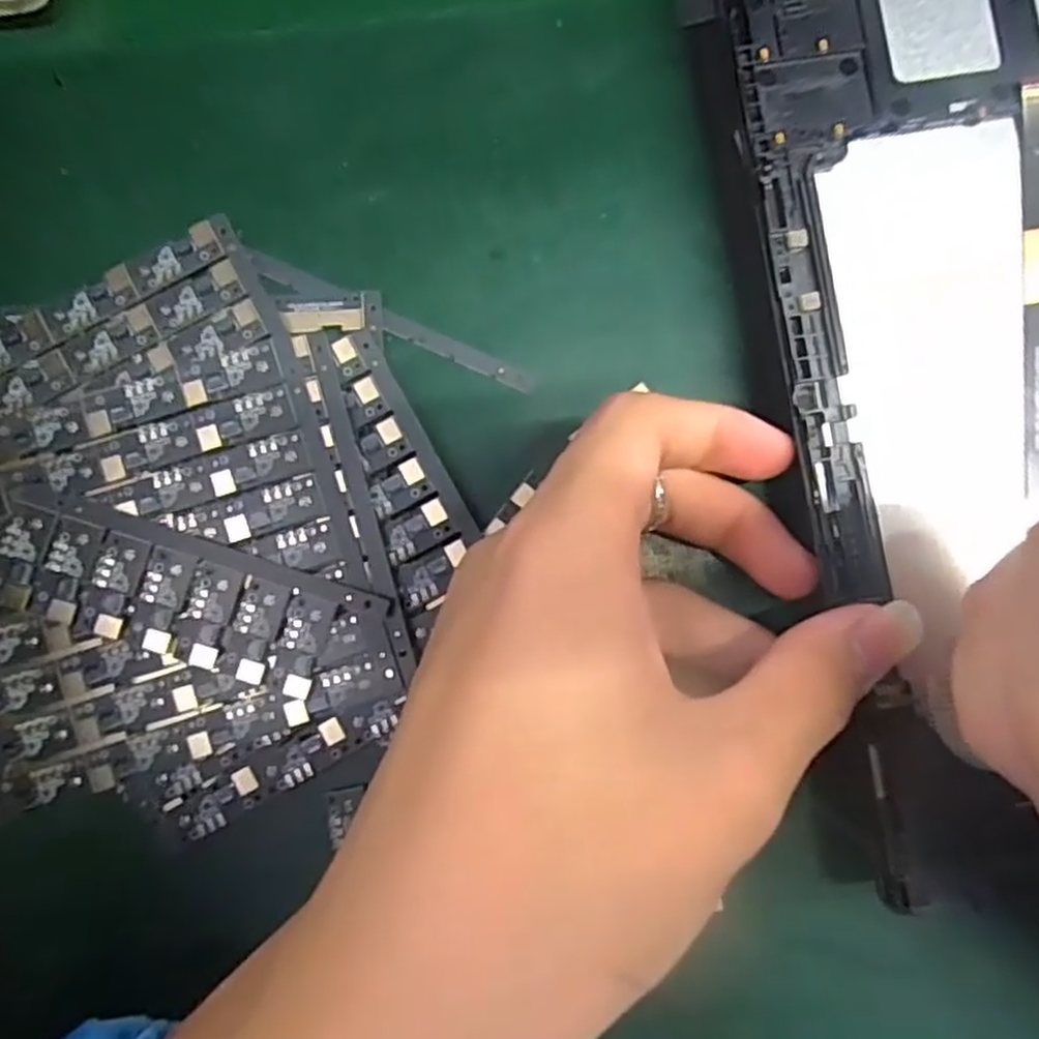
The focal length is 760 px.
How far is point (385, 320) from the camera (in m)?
0.206
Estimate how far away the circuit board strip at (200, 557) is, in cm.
19.1
